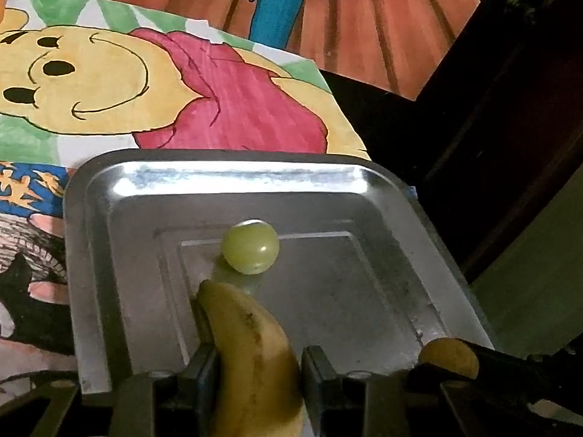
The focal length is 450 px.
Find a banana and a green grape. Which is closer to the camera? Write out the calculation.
Banana: pixel (253, 436), depth: about 11.8 cm
Green grape: pixel (249, 245), depth: about 20.0 cm
Comparison: 11.8 < 20.0
Closer: banana
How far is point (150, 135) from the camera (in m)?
0.27
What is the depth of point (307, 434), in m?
0.17
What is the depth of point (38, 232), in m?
0.19
